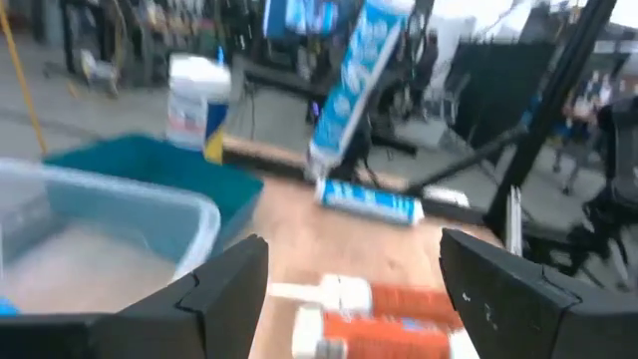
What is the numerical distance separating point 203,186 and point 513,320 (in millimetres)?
560

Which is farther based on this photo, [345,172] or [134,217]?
[345,172]

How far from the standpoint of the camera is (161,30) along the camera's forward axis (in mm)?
4384

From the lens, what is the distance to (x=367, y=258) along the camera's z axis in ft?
1.73

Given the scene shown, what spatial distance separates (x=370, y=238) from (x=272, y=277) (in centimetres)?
21.3

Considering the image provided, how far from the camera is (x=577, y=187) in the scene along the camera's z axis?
156.00 inches

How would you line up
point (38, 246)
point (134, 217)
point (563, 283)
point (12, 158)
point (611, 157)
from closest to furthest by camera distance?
point (563, 283), point (134, 217), point (38, 246), point (611, 157), point (12, 158)

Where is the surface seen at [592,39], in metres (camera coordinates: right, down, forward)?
(0.486, -0.257, 0.573)

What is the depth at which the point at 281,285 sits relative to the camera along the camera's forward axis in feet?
1.41

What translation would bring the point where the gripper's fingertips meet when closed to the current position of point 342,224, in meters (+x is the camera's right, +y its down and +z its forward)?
(0.028, 0.059, 0.492)

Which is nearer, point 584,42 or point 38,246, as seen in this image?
point 38,246

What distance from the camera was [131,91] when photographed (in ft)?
12.77

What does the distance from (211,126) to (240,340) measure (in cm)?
57.1

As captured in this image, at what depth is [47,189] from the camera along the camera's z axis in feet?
0.91

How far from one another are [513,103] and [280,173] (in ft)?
13.61

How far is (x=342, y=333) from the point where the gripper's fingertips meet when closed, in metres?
0.25

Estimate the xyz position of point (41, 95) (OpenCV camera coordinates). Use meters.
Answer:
(-2.750, -0.858, 3.131)

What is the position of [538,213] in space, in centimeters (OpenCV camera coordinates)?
(216.0, 31.0, 318.2)

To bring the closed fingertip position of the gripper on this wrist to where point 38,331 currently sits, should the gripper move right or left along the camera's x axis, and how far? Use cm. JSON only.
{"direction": "left", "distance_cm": 4.1}

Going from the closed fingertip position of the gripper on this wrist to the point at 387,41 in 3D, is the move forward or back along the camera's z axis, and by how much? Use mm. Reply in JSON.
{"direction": "forward", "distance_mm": 227}

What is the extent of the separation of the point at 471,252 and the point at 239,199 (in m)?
0.51

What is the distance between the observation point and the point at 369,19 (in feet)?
1.08

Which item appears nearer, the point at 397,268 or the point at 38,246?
the point at 38,246

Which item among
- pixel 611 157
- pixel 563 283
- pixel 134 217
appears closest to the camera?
pixel 563 283

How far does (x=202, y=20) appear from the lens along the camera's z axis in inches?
187.71

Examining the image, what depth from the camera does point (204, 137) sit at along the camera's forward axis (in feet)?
1.96

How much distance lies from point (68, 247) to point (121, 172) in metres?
0.18
